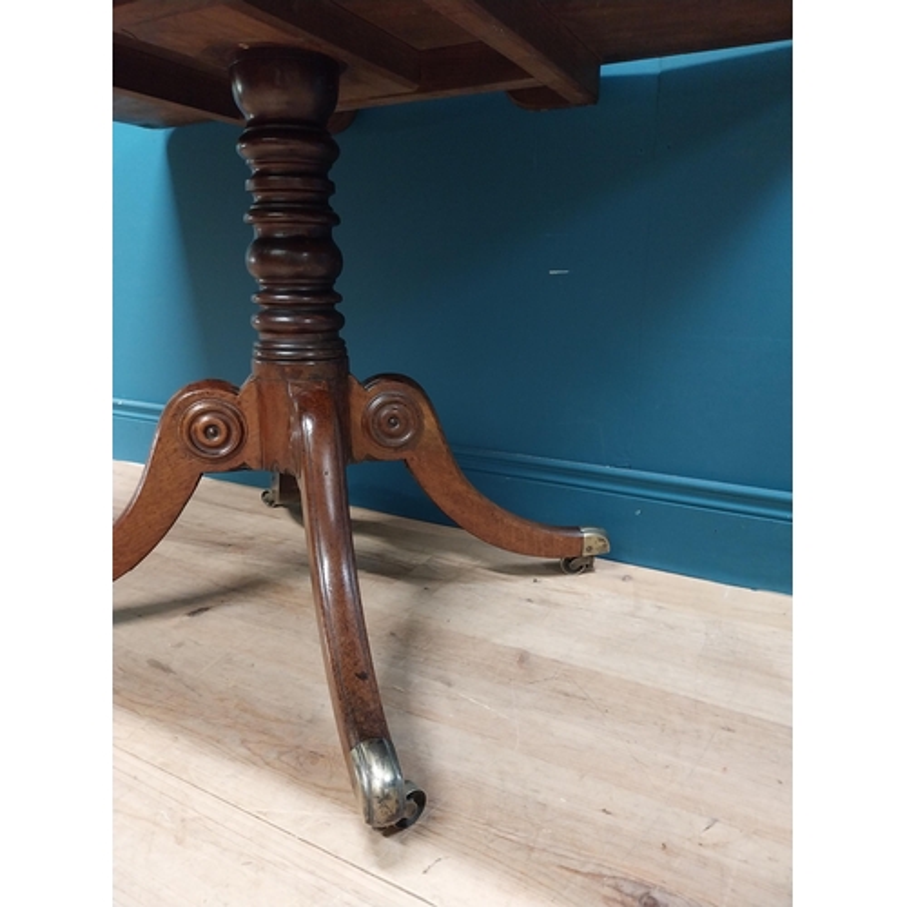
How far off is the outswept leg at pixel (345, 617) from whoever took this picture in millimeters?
roughly 1180 mm
